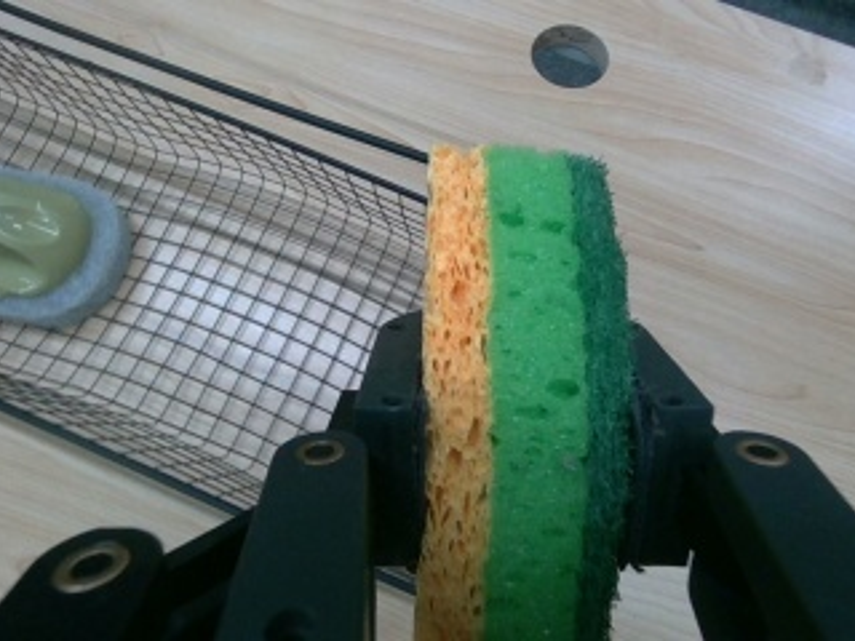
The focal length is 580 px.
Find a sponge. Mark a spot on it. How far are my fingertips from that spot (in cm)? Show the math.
Where the fingertips would meet: pixel (504, 364), depth ≈ 11.2 cm
Sponge: pixel (527, 369), depth ≈ 7.6 cm
Forward = object depth − fingertip depth = 7.6 − 11.2 = -3.6 cm
Right of the fingertips ≈ 0.0 cm
Down from the fingertips ≈ -0.2 cm
Distance = √(forward² + right² + down²) = √((-3.6)² + 0.0² + (-0.2)²) = 3.6 cm
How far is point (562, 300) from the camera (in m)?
0.08
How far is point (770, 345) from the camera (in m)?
0.31
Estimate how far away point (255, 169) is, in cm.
33.2
